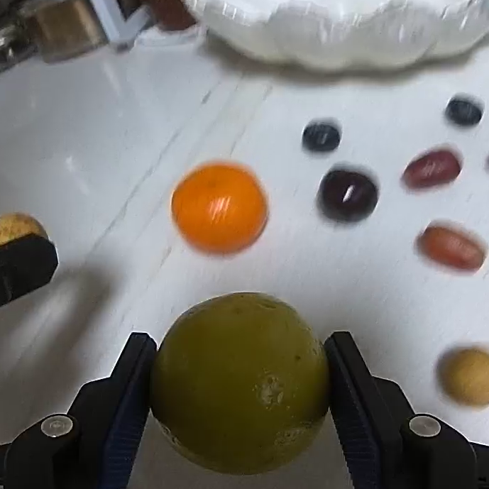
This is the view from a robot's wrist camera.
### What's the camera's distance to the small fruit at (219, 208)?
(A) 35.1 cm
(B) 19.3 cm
B

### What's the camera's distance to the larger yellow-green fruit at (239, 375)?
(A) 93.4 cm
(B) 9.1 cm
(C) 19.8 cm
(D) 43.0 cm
B

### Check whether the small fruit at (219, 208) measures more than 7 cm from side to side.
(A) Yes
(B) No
B

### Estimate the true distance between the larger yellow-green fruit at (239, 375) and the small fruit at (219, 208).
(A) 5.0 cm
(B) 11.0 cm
B

